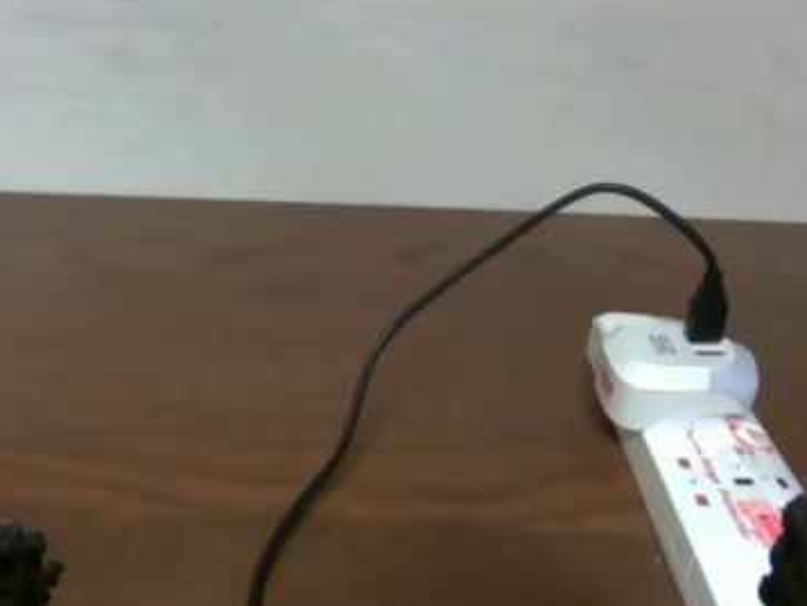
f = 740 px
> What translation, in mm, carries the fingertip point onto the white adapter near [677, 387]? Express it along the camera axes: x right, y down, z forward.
(131, -2, 234)
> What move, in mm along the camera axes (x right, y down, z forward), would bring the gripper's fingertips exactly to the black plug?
(147, -35, 241)
